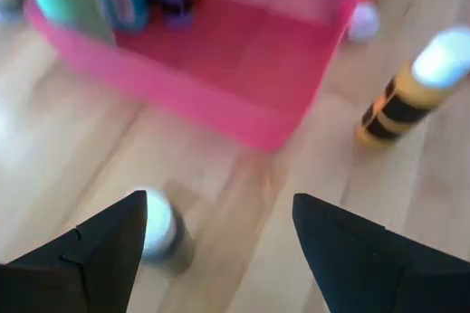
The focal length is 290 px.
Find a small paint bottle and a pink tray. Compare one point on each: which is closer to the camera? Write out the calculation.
Small paint bottle: at (420, 88), depth ≈ 17.8 cm
Pink tray: at (231, 70), depth ≈ 28.9 cm
Depths: 17.8 < 28.9
Closer: small paint bottle
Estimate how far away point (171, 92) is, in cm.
23.3
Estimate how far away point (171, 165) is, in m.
0.249
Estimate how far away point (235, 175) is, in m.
0.241
